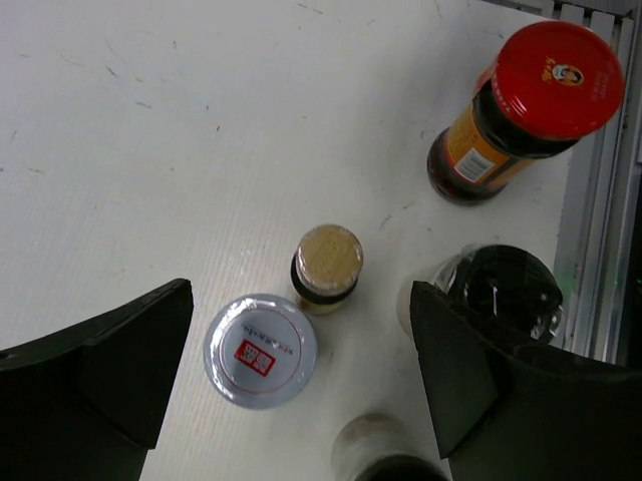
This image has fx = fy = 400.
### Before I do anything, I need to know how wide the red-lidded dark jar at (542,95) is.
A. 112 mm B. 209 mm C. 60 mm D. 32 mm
C

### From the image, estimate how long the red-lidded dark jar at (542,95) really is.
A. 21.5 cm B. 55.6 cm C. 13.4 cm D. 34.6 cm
C

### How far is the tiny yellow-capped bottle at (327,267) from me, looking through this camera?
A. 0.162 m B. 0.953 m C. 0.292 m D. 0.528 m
A

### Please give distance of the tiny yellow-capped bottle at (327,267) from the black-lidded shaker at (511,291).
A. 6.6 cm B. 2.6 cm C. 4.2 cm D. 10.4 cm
D

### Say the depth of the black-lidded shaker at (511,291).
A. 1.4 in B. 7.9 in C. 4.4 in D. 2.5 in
B

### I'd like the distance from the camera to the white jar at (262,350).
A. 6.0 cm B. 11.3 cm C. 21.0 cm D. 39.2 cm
C

